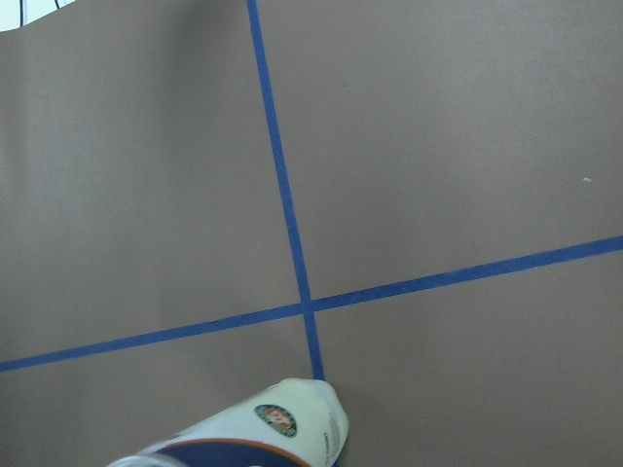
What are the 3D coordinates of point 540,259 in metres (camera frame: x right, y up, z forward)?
(0.174, -0.021, 0.340)

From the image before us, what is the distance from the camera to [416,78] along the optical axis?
1.272 ft

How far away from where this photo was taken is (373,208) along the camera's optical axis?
1.263 ft

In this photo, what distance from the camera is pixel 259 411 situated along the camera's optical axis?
0.867 ft

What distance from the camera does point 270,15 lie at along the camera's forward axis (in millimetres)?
441

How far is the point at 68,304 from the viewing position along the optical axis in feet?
1.557

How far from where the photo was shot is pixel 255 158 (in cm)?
42.7

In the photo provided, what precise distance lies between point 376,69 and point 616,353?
29.3cm

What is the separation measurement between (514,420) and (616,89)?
0.261m

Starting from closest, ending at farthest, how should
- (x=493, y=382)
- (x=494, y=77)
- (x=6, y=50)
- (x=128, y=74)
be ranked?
(x=493, y=382)
(x=494, y=77)
(x=128, y=74)
(x=6, y=50)

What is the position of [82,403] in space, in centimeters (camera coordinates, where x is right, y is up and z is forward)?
(-23.2, -17.4, 45.4)

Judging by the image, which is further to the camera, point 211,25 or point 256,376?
point 211,25

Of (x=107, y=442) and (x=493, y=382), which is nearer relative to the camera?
(x=493, y=382)

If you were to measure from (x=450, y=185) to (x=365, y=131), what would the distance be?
0.087m

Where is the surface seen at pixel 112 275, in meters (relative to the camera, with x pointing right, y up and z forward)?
(-0.205, -0.045, 0.461)

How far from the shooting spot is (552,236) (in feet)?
1.114

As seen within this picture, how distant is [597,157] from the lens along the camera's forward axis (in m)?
0.337

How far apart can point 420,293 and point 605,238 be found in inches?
5.52

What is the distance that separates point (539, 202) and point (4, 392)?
1.856ft

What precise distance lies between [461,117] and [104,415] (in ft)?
1.432

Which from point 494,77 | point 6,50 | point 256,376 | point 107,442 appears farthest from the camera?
point 6,50

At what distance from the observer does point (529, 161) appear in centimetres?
35.1

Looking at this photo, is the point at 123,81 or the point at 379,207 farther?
the point at 123,81
